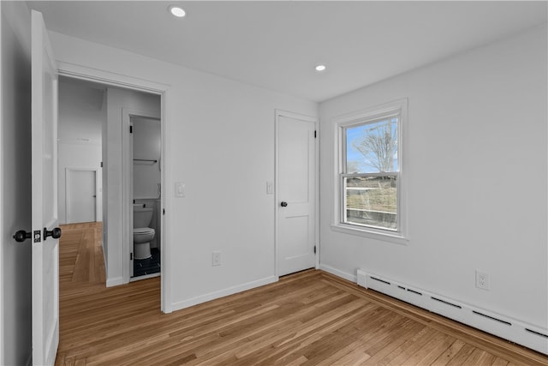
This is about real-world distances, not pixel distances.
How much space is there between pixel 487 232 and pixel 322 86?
84.6 inches

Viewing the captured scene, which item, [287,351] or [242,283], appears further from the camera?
[242,283]

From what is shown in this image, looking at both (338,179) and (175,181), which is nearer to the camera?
(175,181)

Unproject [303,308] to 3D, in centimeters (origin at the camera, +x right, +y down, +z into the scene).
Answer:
(29, 122, 262)

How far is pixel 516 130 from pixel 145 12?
282 cm

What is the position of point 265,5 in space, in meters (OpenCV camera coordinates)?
(-0.05, -1.14, 1.73)

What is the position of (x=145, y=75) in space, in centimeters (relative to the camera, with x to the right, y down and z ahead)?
(-116, -97, 244)

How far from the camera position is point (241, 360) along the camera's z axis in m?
1.85

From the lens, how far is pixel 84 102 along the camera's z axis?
422 cm

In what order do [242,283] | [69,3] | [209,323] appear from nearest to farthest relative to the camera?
[69,3]
[209,323]
[242,283]

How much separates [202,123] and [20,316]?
197 centimetres

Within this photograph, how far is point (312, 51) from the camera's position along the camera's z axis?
2.31 m

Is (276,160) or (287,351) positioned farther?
(276,160)

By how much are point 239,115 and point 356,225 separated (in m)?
1.95

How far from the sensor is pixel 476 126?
2250 millimetres

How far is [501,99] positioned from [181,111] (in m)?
2.74

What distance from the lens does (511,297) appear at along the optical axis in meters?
2.06

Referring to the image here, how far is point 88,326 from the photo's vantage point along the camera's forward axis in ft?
7.46

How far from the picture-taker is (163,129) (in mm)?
2518

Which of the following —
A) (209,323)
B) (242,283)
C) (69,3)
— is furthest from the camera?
(242,283)

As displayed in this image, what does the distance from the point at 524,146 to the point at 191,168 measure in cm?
278

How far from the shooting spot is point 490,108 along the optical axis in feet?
7.13

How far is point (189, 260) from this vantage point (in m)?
2.67
